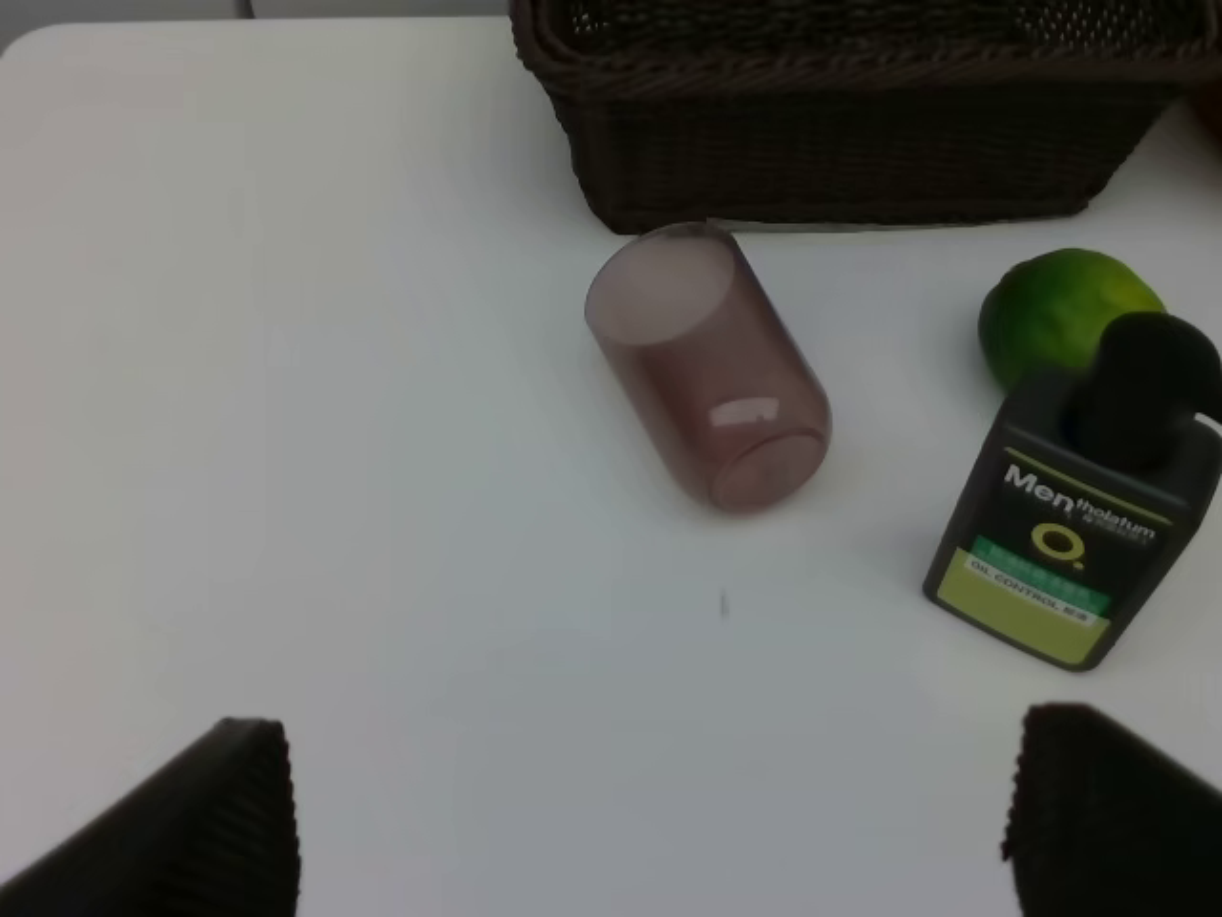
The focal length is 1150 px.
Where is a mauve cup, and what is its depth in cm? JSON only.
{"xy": [707, 375], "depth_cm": 40.8}
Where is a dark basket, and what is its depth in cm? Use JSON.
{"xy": [860, 146], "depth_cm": 48.7}
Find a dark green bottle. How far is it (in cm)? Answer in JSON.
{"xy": [1072, 547], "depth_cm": 35.2}
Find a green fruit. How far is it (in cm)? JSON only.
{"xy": [1060, 308], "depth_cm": 44.1}
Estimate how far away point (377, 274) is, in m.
0.515
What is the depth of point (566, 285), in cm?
51.4
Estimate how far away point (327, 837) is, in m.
0.369
